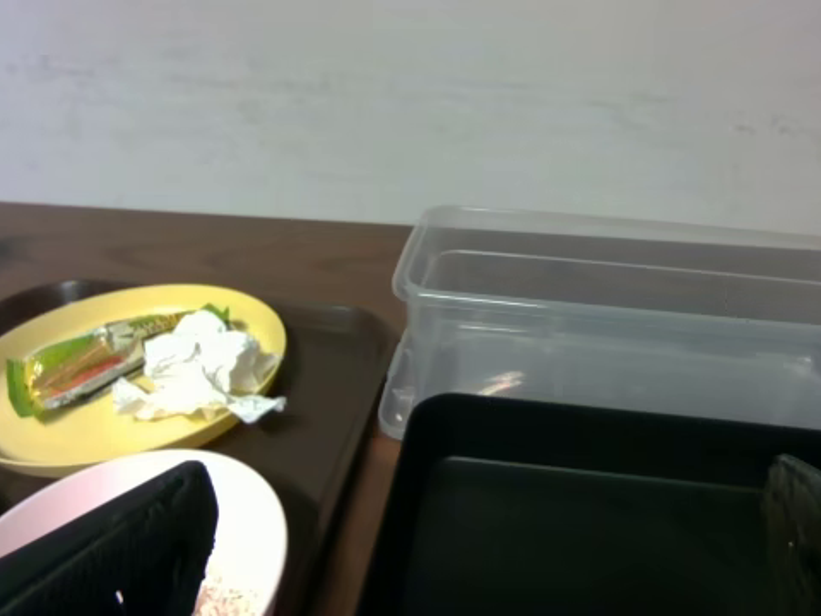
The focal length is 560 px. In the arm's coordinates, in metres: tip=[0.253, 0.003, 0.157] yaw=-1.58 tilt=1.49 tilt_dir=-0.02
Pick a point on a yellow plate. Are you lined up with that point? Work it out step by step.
Yellow plate: at (84, 437)
Where the gripper would land if it went straight down: below the picture
Gap right in the picture ≈ -0.220 m
Gap up in the picture ≈ 0.172 m
Picture right, in the arm's axes = (cos(yaw), sin(yaw)) = (cos(-1.58), sin(-1.58)) = (-0.009, -1.000)
Picture up, in the arm's axes = (-sin(yaw), cos(yaw)) = (1.000, -0.009)
Move = gap right · picture right + gap up · picture up = -0.220 · (-0.009, -1.000) + 0.172 · (1.000, -0.009) = (0.174, 0.218) m
Target = tip + move = (0.253, 0.003) + (0.174, 0.218) = (0.427, 0.221) m
Length of the move = √(0.174² + 0.218²) = 0.279 m
Lined up (within 0.02 m)? 0.279 ≥ 0.02, so no
